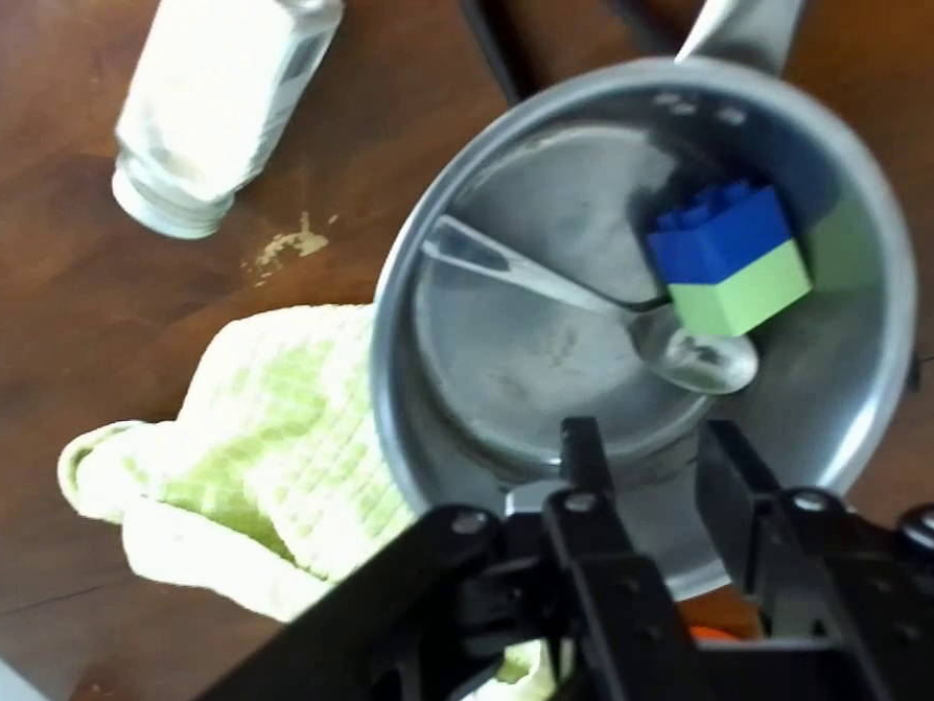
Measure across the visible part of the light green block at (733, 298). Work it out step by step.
True span ≈ 4.3 cm
Opposite edges: (681, 319), (805, 272)
Apparent span = √((805 − 681)² + (319 − 272)²) = 133 px
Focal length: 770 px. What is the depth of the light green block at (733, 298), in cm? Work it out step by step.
Depth = focal length × true span / apparent span = 770 × 4.3 / 133 = 24.9 cm
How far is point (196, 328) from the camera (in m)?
0.377
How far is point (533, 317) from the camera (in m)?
0.277
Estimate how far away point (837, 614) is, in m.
0.092
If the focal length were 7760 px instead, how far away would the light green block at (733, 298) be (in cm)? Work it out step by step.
Depth = focal length × true span / apparent span = 7760 × 4.3 / 133 = 250.9 cm
